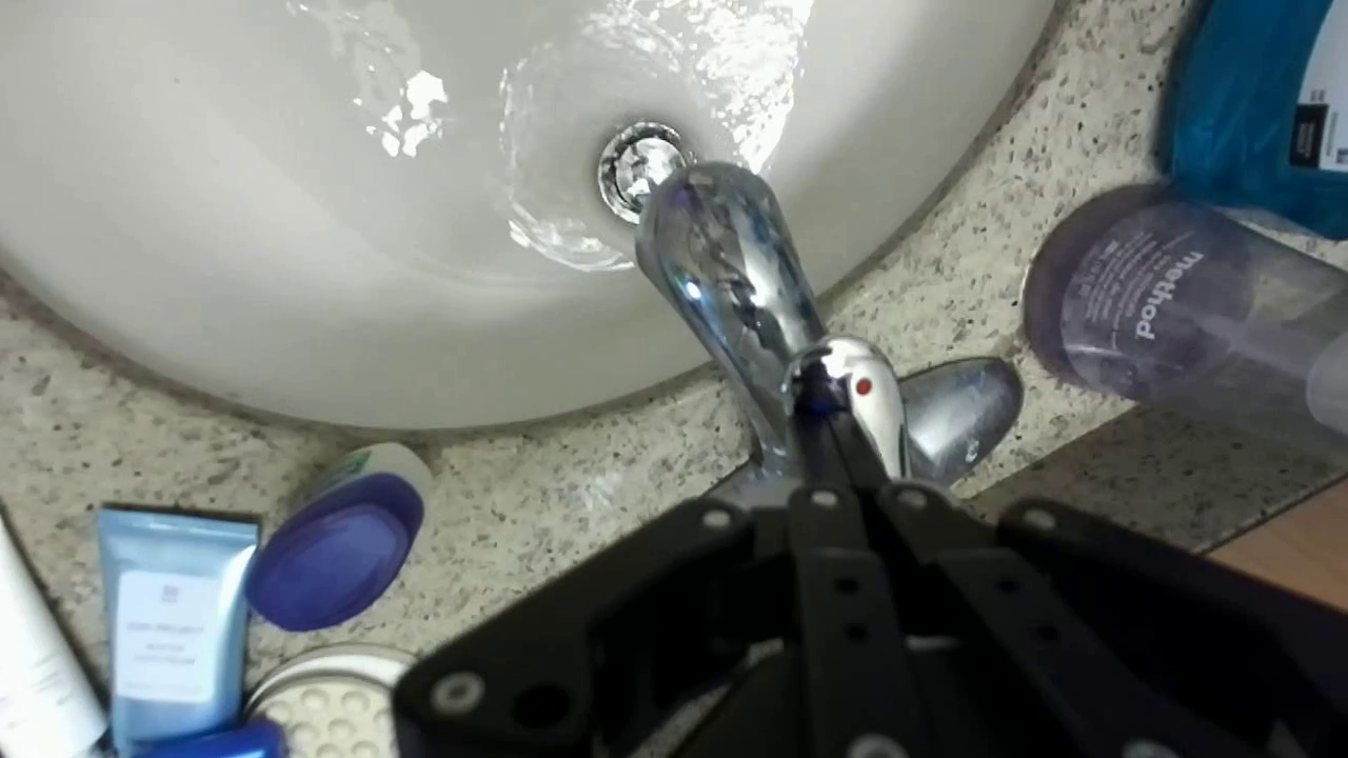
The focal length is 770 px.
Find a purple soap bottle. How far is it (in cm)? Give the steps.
Pixel: (1149, 296)
Edges: (1175, 403), (1226, 216)
Size in the image = sqrt((1226 - 1175)**2 + (403 - 216)**2) = 194 px
True size ~ 6.3 cm
Depth = focal length * true size / size in the image = 770 * 6.3 / 194 = 25.0 cm
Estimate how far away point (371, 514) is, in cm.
23.6
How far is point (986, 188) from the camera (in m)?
0.280
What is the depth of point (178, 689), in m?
0.282
